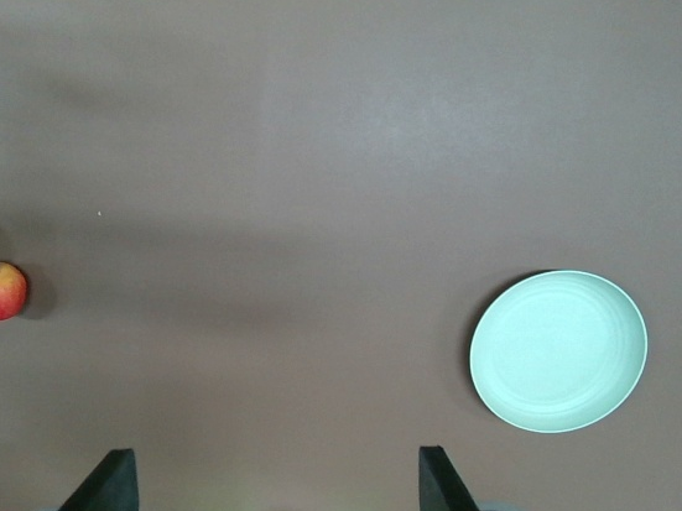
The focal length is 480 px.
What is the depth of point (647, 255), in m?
0.599
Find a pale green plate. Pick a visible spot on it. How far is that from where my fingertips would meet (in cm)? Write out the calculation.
Where the fingertips would meet: pixel (278, 455), depth ≈ 16.4 cm
Pale green plate: pixel (558, 353), depth ≈ 62.8 cm
Forward = object depth - fingertip depth = 62.8 - 16.4 = 46.4 cm
Right of the fingertips ≈ 33.9 cm
Down from the fingertips ≈ 3.5 cm
Straight-line distance = sqrt(forward^2 + right^2 + down^2) = sqrt(46.4^2 + 33.9^2 + 3.5^2) = 57.6 cm
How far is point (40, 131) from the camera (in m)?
0.611
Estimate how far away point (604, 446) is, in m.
0.661
